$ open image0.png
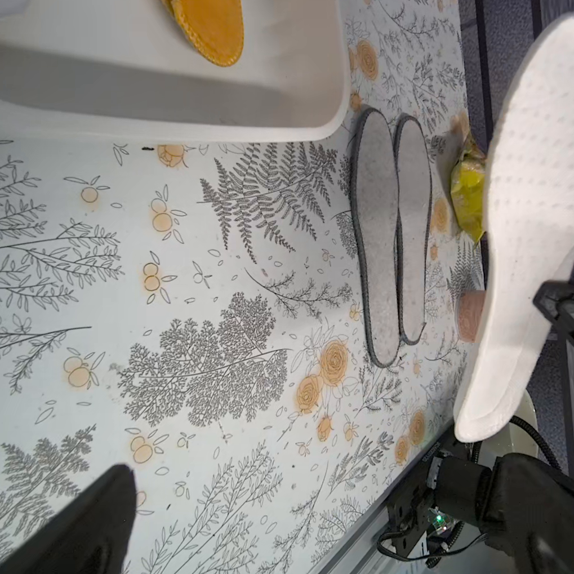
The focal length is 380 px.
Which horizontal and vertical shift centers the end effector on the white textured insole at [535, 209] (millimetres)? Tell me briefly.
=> 110 mm to the right and 26 mm up, roughly.
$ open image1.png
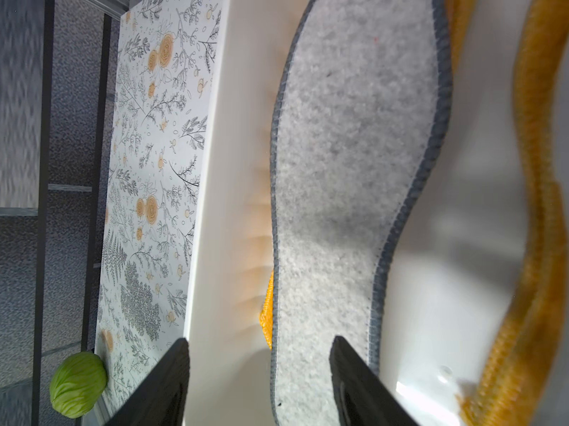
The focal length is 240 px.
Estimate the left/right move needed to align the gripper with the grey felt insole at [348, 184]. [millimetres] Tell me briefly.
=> 43 mm to the right, approximately.
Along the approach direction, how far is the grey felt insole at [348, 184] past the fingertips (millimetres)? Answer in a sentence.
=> I'd say 47 mm.
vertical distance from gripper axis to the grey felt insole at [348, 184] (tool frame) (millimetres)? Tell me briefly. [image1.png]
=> Target offset 49 mm up.
